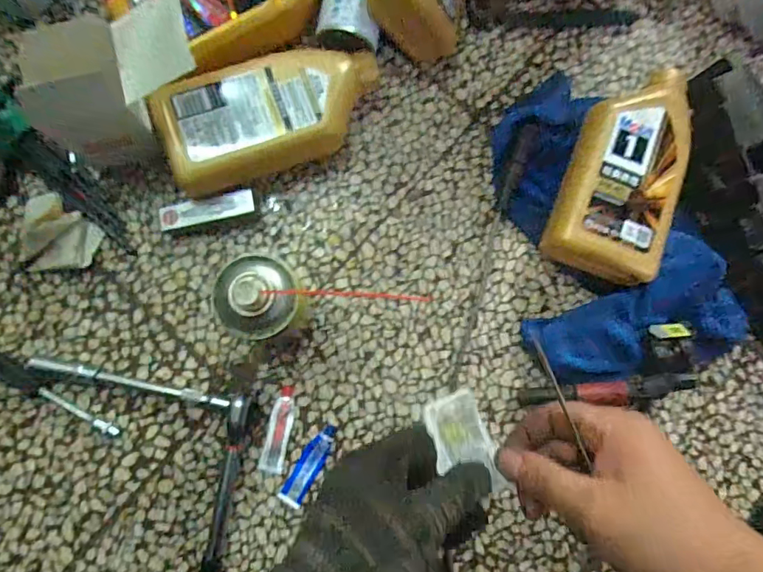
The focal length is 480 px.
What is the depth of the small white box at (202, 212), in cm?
49.9
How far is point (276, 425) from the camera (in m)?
0.48
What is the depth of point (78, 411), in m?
0.47
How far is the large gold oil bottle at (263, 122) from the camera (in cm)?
49.5
